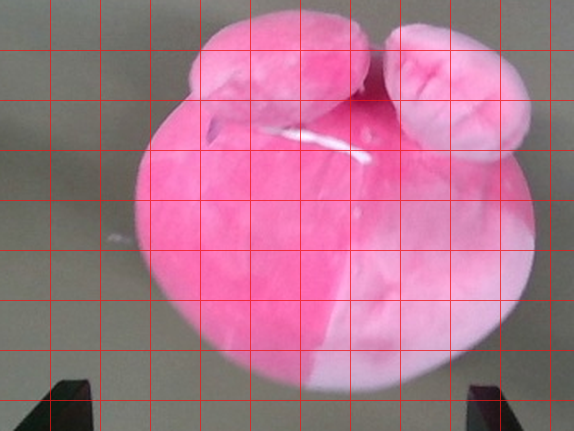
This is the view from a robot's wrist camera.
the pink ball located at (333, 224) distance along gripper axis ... 3 inches
